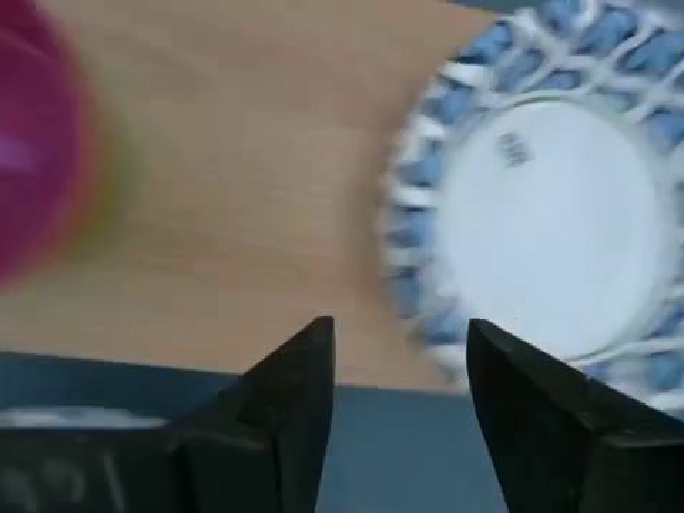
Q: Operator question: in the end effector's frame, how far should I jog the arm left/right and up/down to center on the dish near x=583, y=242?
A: Right: 110 mm, then down: 23 mm
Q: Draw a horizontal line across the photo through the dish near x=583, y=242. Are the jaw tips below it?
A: Yes
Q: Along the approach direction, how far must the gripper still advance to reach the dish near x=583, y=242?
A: About 139 mm
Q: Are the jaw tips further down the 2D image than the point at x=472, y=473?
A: No
